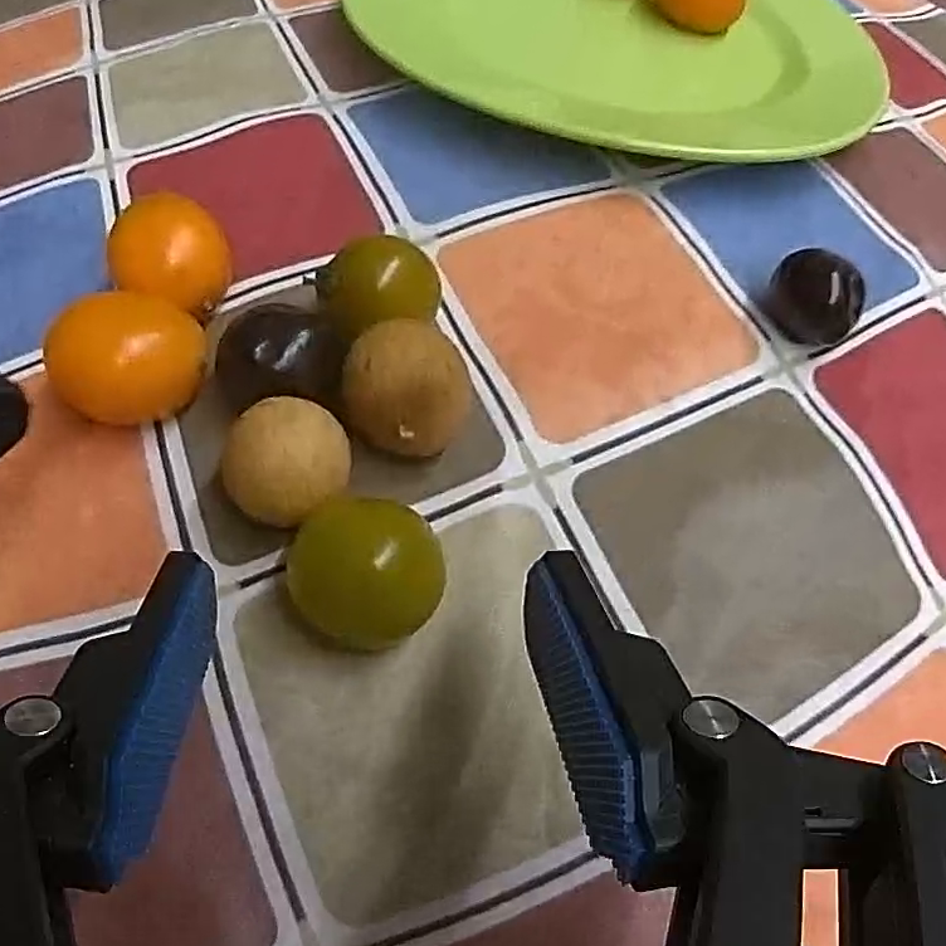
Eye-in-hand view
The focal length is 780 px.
Edge to edge, the green fruit at pixel (361,580) spans 1.1 inches.
The range from the camera to the orange at pixel (123,359) is 6.3 inches.
The distance of the orange at pixel (123,359) from the green plate at pixel (487,6) is about 8.6 inches.
Looking at the green plate at pixel (487,6) and the green fruit at pixel (361,580), the camera sits closer to the green fruit.
